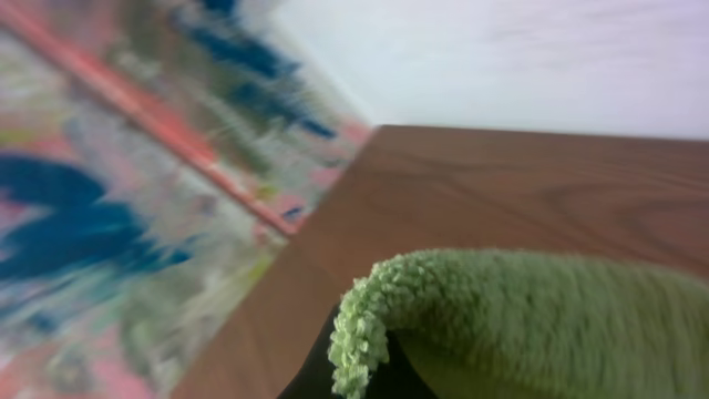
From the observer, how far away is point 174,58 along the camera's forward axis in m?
0.74

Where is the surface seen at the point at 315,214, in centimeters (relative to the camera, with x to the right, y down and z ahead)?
(-8.7, 4.0, 87.5)

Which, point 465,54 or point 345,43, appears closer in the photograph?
point 465,54

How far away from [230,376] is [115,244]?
35.9cm

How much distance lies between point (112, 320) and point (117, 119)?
0.42 meters

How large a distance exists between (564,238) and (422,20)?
362 millimetres

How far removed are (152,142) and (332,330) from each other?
79.5 centimetres

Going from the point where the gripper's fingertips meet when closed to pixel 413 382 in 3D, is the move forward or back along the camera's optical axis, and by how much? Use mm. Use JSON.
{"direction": "back", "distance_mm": 38}

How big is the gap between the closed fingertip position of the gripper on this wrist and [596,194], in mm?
427

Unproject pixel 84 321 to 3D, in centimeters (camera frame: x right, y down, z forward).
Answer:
(-54.7, 25.5, 73.1)

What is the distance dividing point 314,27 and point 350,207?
0.39m

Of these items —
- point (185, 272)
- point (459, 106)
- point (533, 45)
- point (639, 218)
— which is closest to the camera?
point (639, 218)

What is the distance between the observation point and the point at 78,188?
69.7 cm

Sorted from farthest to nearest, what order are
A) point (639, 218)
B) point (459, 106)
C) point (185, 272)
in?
1. point (185, 272)
2. point (459, 106)
3. point (639, 218)

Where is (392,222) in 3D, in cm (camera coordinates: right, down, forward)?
(7.5, 4.4, 64.5)

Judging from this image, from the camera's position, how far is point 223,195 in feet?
2.68

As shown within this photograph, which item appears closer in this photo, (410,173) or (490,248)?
(490,248)

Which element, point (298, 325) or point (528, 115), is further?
point (298, 325)

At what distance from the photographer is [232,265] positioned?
0.84 meters

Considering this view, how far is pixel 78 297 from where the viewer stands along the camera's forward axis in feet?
2.36

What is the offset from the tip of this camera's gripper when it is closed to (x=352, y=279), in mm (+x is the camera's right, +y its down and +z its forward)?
(3, 107, 527)

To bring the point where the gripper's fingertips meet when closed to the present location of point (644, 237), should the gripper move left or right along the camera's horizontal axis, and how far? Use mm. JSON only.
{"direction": "right", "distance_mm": 289}

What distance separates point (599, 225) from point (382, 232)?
1.109ft

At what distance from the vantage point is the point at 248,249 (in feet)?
2.81

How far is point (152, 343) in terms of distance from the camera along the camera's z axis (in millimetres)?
793

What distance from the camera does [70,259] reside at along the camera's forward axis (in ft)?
2.32

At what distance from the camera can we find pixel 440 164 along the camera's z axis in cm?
65.2
